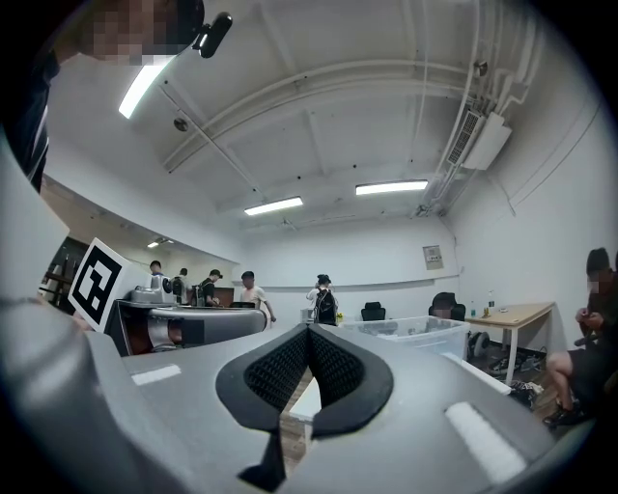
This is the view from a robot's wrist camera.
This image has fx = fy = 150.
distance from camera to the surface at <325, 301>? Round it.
2.1 m
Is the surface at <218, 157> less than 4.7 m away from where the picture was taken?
yes
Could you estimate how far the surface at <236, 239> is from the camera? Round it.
3.8 m
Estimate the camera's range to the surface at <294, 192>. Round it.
2.9 m
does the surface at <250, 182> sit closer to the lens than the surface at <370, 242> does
yes
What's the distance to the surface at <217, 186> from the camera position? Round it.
2.7 m
